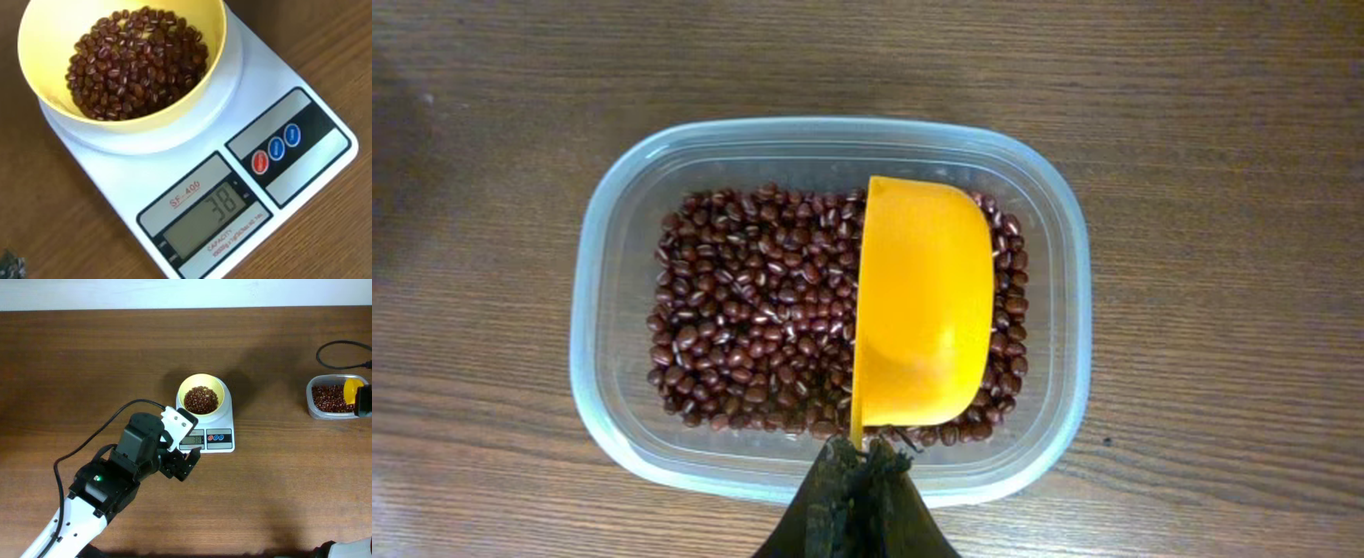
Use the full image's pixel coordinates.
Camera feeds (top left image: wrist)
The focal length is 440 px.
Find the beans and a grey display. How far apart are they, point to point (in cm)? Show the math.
Beans: pixel (136, 58), depth ≈ 28.3 cm
Grey display: pixel (209, 212), depth ≈ 27.7 cm
Gap in the image plane ≈ 10.9 cm
Depth gap = 28.3 − 27.7 = 0.6 cm
Total distance = √(gap in the image plane² + depth gap²) = √(10.9² + 0.6²) = 10.9 cm
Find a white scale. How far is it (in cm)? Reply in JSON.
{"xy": [268, 88], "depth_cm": 30.4}
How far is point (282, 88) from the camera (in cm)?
30.5
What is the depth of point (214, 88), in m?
0.285
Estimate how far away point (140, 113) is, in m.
0.273
